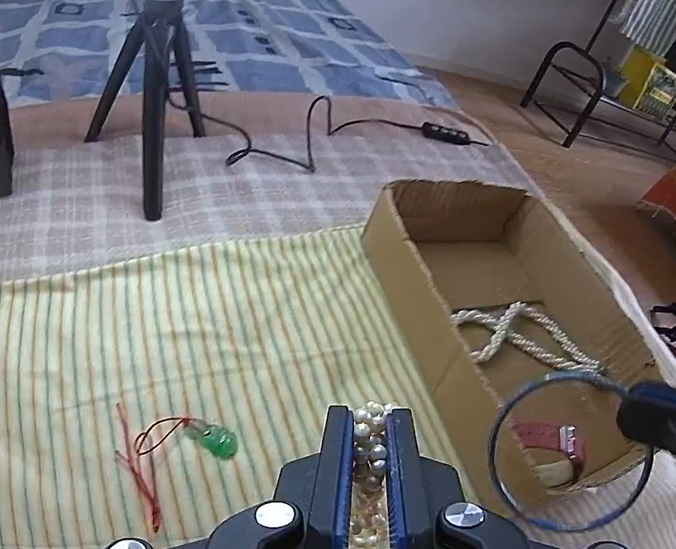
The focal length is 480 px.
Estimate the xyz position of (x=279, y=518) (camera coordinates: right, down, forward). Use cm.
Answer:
(-1.1, 4.3, 7.6)

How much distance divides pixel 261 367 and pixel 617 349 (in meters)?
0.281

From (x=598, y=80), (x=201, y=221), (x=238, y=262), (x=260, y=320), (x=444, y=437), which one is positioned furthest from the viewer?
(x=598, y=80)

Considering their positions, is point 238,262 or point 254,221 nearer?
point 238,262

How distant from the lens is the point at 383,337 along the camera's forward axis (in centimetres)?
33.2

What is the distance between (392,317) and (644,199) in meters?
1.602

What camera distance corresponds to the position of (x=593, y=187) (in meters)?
1.520

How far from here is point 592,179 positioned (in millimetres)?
1578

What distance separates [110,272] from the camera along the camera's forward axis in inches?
12.02

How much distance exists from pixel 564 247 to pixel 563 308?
0.179ft

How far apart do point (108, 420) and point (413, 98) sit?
656 millimetres

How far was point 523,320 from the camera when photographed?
0.381 meters

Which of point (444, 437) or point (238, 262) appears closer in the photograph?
point (444, 437)

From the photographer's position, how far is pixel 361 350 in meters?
0.320

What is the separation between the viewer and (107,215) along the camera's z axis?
1.141 ft

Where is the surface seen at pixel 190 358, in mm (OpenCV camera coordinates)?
(-90, 51, 279)

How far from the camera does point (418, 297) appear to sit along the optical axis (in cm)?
30.7

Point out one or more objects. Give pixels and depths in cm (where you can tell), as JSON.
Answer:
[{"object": "thin dark bangle", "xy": [570, 451]}, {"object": "open cardboard box", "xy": [403, 246], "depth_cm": 32.0}, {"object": "red cord", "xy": [150, 489]}]
